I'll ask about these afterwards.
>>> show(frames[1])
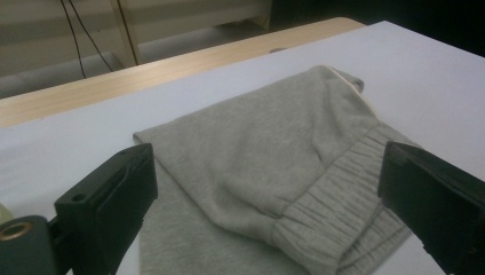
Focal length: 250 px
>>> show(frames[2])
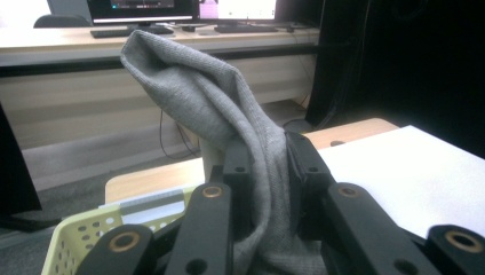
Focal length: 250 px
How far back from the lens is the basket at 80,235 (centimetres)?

Around 29.1 centimetres

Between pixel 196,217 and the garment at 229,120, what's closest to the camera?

Pixel 196,217

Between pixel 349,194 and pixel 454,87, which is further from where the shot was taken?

Pixel 454,87

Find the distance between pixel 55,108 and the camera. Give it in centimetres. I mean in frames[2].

Around 118.1 centimetres

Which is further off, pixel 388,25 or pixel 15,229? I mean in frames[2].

Pixel 388,25

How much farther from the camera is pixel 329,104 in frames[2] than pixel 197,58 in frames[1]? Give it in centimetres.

130.8 centimetres

